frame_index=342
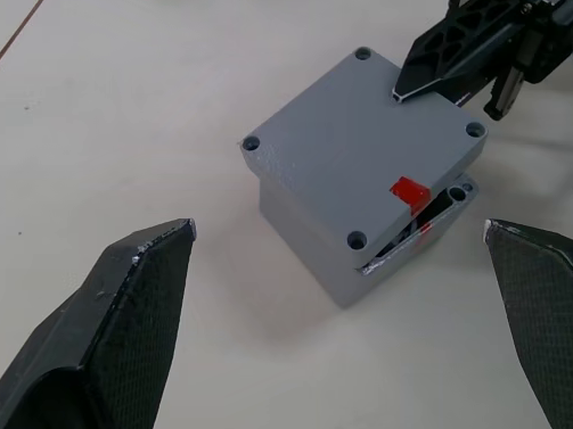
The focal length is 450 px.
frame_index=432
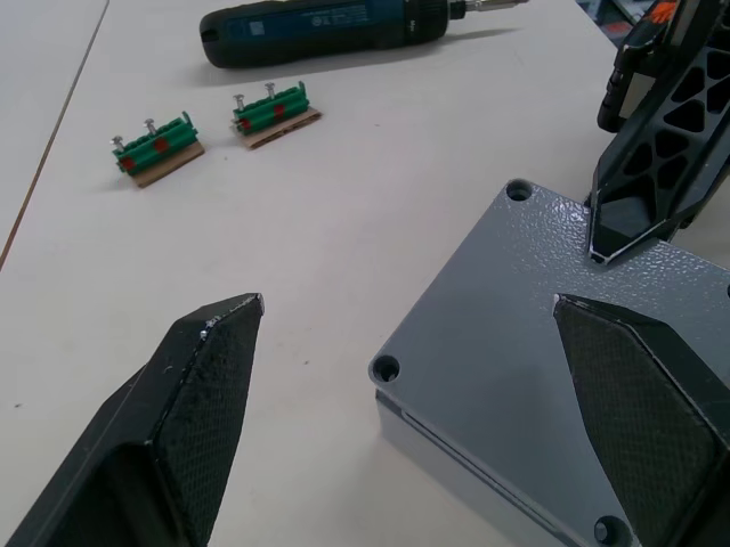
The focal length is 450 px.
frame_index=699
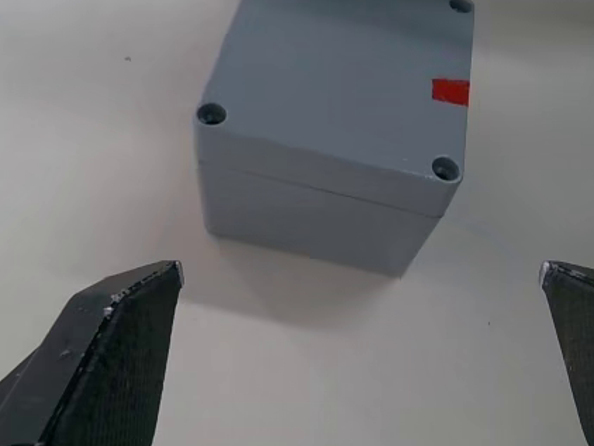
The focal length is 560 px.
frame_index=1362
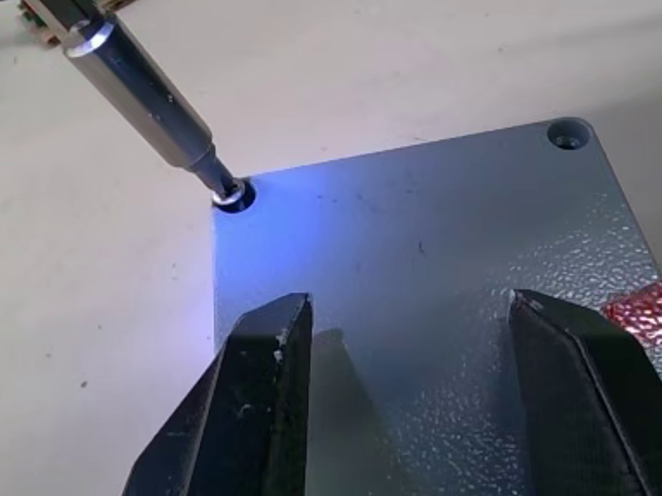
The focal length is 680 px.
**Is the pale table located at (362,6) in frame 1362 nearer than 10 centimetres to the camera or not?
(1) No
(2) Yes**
(1) No

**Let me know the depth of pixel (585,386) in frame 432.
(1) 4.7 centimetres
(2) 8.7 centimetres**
(2) 8.7 centimetres

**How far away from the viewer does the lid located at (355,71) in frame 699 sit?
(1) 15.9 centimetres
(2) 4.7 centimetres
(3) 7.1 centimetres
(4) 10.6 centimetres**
(1) 15.9 centimetres

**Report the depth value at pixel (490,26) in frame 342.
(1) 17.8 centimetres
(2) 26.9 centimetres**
(1) 17.8 centimetres

